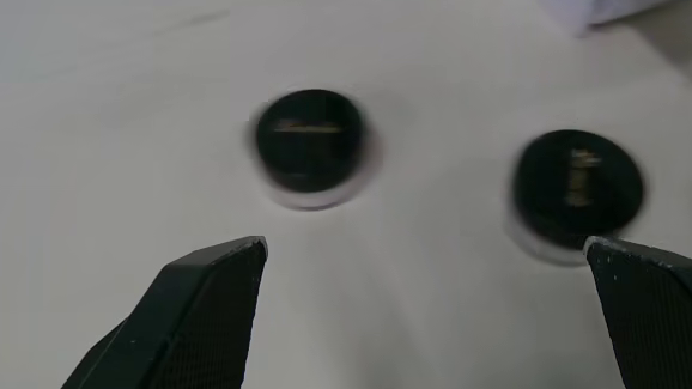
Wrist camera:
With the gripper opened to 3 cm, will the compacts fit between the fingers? no
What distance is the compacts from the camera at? around 21.2 cm
